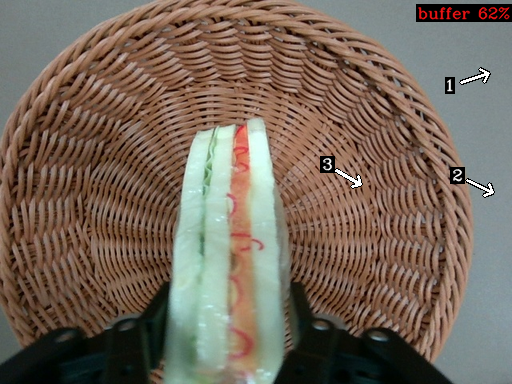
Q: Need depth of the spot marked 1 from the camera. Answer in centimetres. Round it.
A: 22 cm
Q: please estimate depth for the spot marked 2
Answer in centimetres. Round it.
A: 23 cm
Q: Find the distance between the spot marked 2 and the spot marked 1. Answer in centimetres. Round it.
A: 9 cm
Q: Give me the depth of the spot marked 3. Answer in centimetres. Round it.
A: 22 cm
